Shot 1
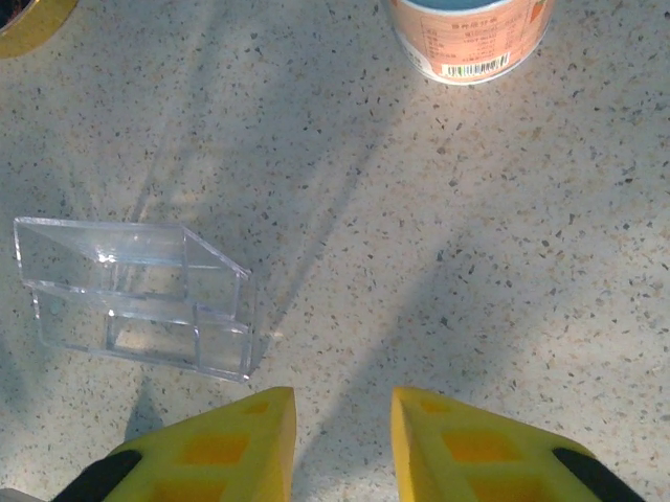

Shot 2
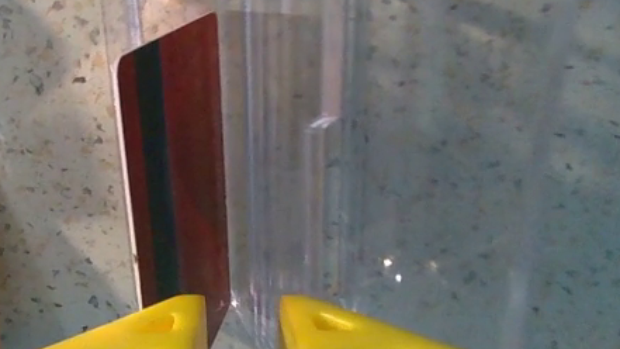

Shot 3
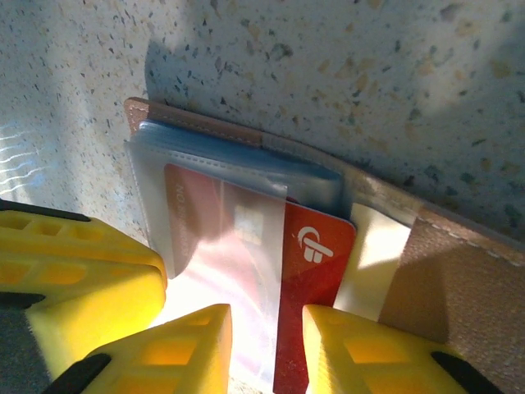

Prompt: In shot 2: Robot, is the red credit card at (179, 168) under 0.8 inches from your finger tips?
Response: no

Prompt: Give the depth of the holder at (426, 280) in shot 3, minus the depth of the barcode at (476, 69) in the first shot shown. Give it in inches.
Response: -4.6 inches

